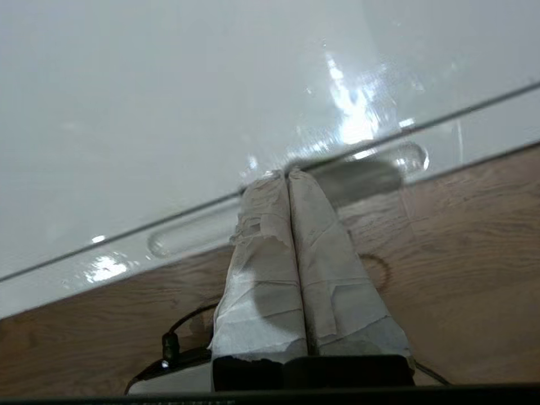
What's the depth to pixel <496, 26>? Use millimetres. Estimated at 114 millimetres.
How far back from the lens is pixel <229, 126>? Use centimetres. Close to 13.4 centimetres.
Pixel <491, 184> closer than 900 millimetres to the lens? Yes.
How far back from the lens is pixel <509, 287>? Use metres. It's about 0.688 metres away.
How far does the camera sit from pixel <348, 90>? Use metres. About 0.126 metres.
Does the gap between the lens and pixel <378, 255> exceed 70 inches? No.
